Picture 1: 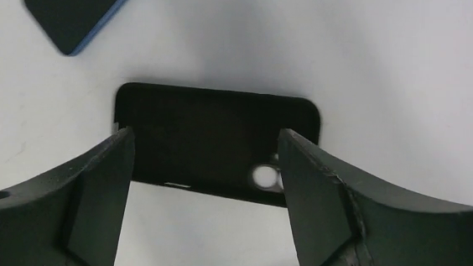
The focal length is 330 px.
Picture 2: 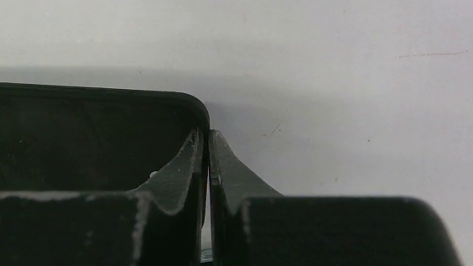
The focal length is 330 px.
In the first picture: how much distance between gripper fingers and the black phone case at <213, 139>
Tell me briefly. 88 mm away.
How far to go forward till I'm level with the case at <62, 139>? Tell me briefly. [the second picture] Roughly 10 mm.
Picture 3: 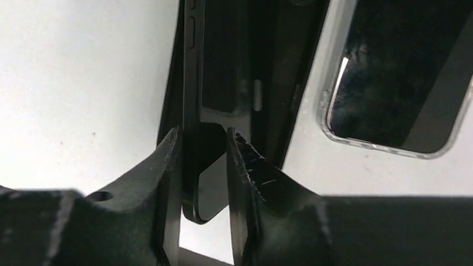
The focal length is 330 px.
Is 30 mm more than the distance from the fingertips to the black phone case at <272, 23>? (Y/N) N
